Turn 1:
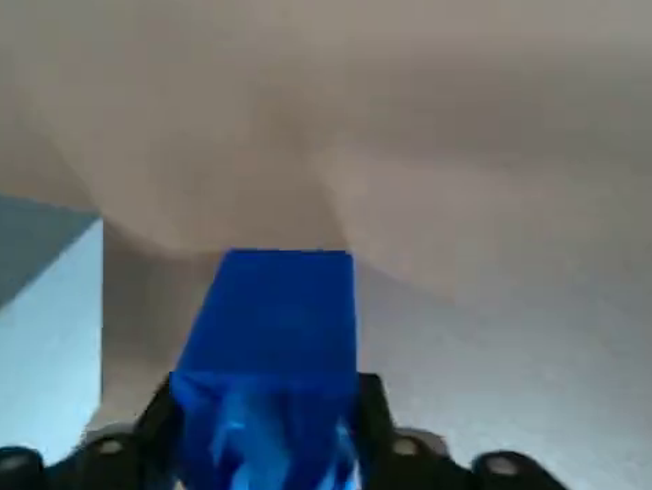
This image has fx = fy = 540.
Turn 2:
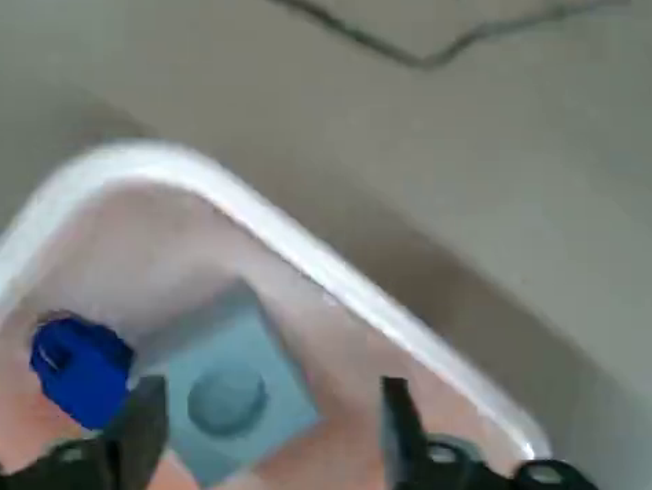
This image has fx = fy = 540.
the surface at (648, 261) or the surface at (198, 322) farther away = the surface at (648, 261)
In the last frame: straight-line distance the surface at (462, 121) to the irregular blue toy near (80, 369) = 32 cm
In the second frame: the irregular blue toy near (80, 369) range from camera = 34 cm
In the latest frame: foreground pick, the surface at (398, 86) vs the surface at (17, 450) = the surface at (17, 450)
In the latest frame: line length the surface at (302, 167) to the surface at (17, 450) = 26 cm
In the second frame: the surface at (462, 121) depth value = 40 cm
